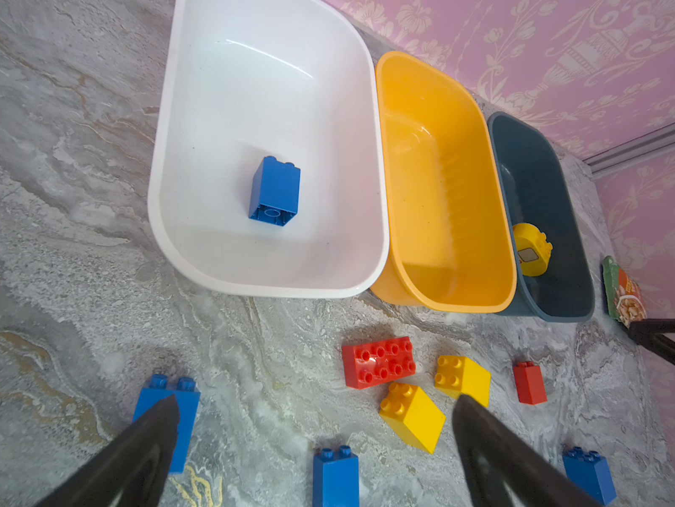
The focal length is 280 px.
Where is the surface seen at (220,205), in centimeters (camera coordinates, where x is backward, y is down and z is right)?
(-22.4, -3.6, -9.6)

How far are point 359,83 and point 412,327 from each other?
23.1cm

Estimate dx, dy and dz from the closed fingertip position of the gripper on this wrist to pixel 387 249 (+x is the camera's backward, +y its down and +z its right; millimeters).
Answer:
(-125, -52, 45)

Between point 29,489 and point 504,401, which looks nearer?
point 29,489

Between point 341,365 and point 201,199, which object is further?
point 341,365

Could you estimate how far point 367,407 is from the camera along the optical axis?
25.5 cm

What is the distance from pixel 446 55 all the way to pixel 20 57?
0.508 m

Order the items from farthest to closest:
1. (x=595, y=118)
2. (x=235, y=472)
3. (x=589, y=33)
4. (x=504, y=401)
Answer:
(x=595, y=118) → (x=589, y=33) → (x=504, y=401) → (x=235, y=472)

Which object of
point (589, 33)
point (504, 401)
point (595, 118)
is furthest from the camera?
point (595, 118)

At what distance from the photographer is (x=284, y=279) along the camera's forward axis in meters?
0.238

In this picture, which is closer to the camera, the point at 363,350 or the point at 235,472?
the point at 235,472

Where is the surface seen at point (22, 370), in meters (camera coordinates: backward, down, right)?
(-0.146, 0.061, -0.177)

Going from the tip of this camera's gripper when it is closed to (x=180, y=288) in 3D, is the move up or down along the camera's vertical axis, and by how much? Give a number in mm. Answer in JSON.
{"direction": "up", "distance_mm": 26}

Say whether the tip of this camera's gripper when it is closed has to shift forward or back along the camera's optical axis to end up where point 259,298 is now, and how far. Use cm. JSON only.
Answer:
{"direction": "forward", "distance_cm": 13.2}

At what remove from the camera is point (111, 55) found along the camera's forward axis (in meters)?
0.206

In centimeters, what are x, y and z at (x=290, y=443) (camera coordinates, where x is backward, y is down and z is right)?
(-21.4, 13.3, -3.7)

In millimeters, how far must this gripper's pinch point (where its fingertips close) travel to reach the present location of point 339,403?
163

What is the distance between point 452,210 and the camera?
36.4cm

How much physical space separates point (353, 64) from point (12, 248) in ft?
0.956

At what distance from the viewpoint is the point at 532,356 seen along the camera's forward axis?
0.401 m

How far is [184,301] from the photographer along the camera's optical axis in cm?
19.7

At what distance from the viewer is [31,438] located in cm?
14.3

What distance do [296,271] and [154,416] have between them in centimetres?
17.0

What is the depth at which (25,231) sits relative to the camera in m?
0.159

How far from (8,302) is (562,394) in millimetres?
581

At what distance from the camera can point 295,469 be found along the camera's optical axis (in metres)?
0.212

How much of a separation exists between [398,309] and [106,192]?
267 mm
